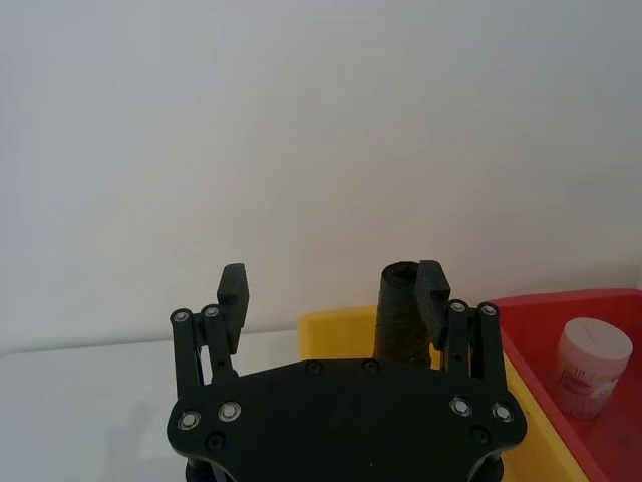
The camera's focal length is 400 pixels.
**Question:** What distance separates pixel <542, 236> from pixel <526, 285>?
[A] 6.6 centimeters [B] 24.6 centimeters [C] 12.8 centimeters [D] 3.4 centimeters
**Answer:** A

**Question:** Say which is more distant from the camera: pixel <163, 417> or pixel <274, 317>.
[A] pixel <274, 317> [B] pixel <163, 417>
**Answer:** A

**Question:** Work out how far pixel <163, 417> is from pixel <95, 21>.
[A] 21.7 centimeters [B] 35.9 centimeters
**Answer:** B

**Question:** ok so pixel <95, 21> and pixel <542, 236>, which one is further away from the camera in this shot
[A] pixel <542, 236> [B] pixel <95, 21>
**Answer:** A

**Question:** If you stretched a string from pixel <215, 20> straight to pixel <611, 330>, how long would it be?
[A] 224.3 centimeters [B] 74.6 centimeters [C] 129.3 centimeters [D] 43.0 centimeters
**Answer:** D

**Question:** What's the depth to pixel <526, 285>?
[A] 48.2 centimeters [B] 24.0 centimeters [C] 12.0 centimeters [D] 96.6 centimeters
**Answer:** A

